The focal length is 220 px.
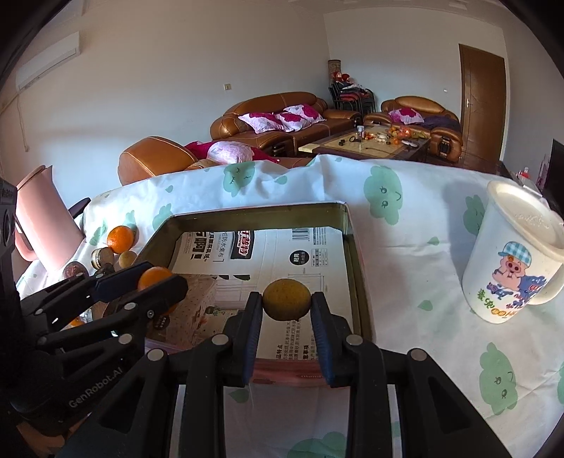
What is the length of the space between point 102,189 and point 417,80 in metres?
4.890

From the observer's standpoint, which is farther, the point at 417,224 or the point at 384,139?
the point at 384,139

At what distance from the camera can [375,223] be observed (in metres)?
0.216

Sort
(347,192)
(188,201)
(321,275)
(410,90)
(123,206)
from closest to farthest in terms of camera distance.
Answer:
1. (321,275)
2. (347,192)
3. (188,201)
4. (123,206)
5. (410,90)

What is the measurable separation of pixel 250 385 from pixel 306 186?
198mm

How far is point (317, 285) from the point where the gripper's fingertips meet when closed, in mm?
63

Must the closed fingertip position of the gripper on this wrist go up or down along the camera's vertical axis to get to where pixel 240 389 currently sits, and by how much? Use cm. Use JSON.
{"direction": "down", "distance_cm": 6.6}

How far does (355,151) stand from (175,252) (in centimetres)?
146.4

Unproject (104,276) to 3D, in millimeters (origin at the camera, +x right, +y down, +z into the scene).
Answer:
(-133, 25, 117)

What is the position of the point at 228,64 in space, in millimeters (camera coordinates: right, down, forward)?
(-730, -2322, 2041)

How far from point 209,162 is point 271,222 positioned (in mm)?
1055

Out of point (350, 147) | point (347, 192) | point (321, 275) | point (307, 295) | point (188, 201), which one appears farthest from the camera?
point (350, 147)

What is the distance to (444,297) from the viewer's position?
0.492 ft

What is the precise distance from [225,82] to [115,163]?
5.490 feet

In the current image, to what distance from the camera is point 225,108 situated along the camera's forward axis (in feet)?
7.682

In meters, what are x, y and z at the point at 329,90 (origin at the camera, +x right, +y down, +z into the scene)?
(0.887, -3.040, 3.478)

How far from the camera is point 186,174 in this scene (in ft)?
0.926

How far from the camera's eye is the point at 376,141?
1554 millimetres

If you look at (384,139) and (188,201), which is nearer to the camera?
(188,201)

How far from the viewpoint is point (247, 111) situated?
2.297 meters

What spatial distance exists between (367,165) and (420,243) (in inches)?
4.11

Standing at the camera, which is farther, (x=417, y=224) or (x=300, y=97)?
(x=300, y=97)

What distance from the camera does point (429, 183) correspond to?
197mm

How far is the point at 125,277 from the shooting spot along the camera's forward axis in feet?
0.433

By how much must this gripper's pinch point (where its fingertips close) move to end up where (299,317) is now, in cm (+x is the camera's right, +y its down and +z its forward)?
(0.7, 0.4, -1.7)

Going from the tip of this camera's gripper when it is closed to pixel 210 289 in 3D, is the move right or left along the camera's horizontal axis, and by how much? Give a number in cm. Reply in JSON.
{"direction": "left", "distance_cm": 7.3}

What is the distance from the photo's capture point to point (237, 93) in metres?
2.347
